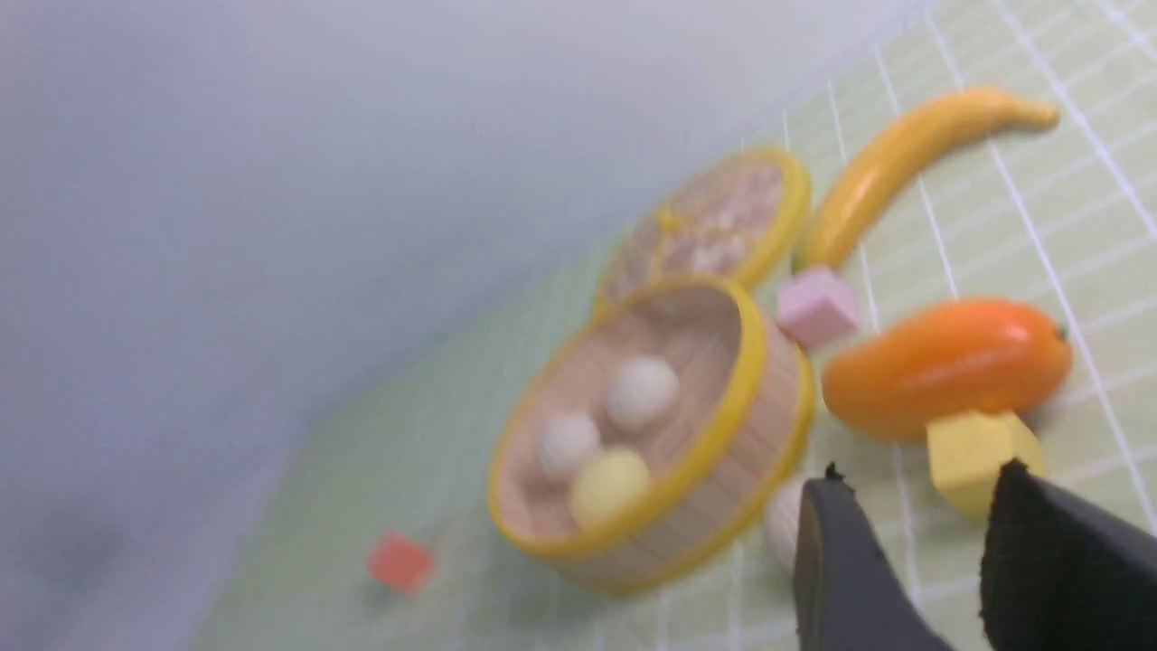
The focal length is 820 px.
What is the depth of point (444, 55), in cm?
72.9
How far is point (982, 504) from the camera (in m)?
0.339
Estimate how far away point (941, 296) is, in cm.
44.7
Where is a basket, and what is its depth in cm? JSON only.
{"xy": [720, 453], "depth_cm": 39.7}
